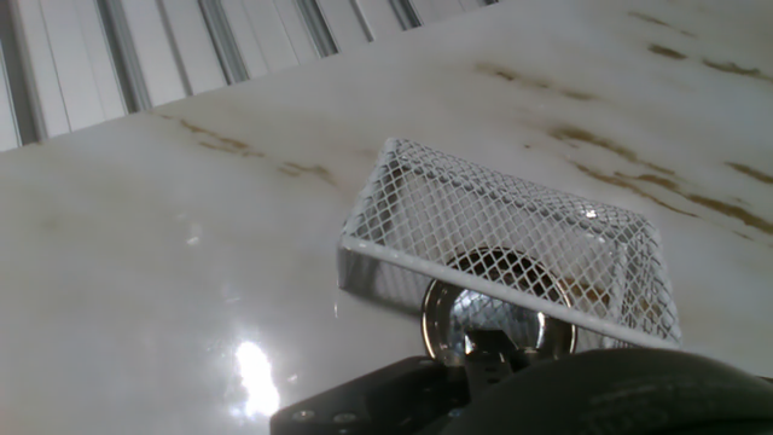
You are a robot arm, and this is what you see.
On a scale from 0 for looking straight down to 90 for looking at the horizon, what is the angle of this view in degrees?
22 deg
